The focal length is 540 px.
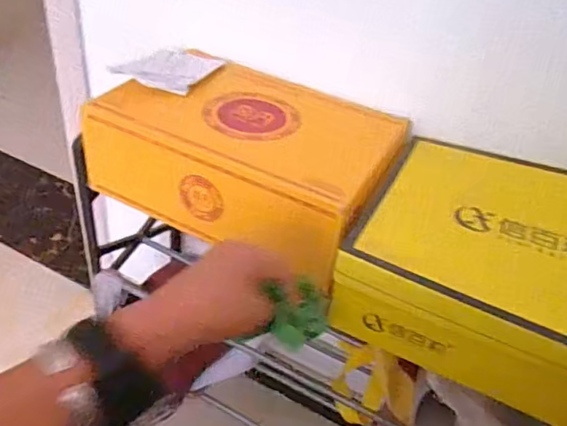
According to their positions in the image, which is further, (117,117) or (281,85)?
(281,85)

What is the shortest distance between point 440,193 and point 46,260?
106.1 cm

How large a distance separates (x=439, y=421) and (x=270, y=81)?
44.2 cm

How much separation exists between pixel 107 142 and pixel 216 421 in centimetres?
52.6

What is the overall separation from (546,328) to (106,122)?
0.464m

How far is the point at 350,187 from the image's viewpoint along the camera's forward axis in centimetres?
52.0

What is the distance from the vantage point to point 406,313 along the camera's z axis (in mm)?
490

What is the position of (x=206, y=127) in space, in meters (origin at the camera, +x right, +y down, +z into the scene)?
(-0.083, -0.092, 0.588)

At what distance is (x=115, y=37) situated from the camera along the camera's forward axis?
83.2cm

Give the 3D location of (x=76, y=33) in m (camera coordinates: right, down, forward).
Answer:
(-0.311, -0.269, 0.817)

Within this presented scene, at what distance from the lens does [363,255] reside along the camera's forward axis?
0.492m

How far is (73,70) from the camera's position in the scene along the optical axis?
84.5 cm

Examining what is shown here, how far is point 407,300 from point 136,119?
334mm

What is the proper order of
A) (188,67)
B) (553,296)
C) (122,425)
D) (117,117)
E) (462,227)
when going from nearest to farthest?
(122,425) → (553,296) → (462,227) → (117,117) → (188,67)

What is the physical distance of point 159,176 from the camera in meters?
0.583

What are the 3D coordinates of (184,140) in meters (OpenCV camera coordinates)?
(-0.104, -0.077, 0.574)

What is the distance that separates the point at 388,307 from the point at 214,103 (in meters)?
0.298

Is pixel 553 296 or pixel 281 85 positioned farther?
pixel 281 85

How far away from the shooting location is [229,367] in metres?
0.799

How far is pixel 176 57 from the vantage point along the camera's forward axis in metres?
0.683

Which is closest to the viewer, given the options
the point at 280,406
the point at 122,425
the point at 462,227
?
the point at 122,425

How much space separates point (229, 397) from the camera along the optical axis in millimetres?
958
